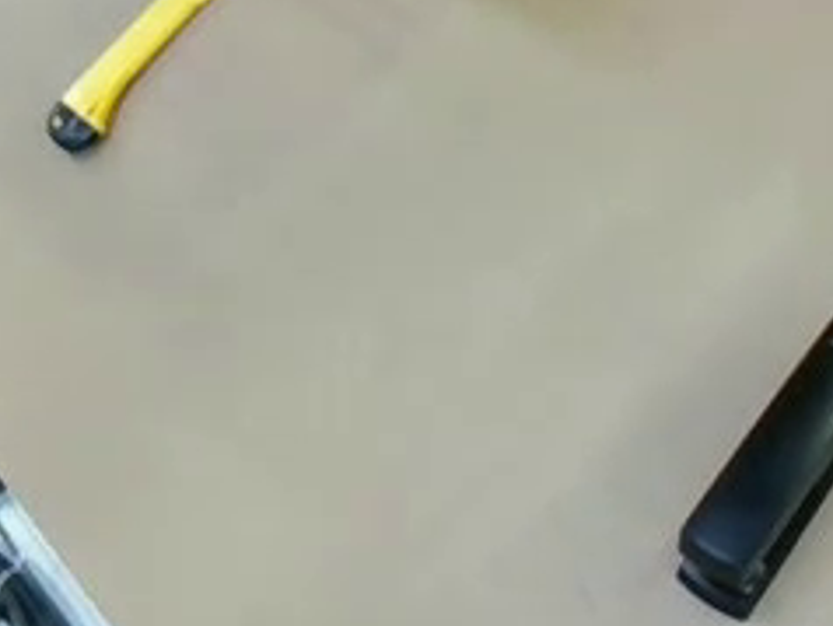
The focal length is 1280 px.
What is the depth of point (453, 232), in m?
0.593
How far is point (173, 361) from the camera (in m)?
0.639
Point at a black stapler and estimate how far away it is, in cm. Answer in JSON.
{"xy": [785, 463], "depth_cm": 43.8}
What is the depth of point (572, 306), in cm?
55.3
